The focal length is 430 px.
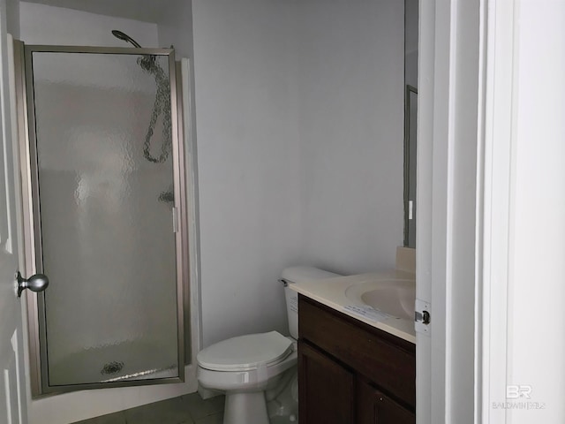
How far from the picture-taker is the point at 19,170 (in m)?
2.12

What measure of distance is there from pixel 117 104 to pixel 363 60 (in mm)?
1300

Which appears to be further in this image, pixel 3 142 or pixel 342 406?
pixel 342 406

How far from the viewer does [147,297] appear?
2420 mm

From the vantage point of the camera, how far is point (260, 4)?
2480 millimetres

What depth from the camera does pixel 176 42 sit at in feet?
8.59

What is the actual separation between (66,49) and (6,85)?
1187 millimetres

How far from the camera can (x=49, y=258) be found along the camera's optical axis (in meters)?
2.23

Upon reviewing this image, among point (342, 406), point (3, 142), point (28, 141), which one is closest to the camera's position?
point (3, 142)

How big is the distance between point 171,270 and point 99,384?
0.71 metres

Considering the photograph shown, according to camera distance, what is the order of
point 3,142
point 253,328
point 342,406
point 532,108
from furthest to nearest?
point 253,328, point 342,406, point 3,142, point 532,108

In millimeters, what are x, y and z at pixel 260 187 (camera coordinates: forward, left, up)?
(2555, 129, 145)

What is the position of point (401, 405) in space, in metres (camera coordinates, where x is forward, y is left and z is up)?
(1.13, -0.31, -0.51)

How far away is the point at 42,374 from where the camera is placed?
2.23 metres

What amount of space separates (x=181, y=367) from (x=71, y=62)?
5.65ft

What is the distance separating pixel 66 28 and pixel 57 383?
2.12 m

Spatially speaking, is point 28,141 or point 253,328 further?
point 253,328

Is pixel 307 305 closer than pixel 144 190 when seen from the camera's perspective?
Yes

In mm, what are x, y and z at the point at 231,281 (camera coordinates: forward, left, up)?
(2496, 296, -404)

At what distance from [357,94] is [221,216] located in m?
1.00

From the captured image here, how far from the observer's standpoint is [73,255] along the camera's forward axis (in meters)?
2.28

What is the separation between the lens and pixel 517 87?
735 mm

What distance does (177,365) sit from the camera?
241cm
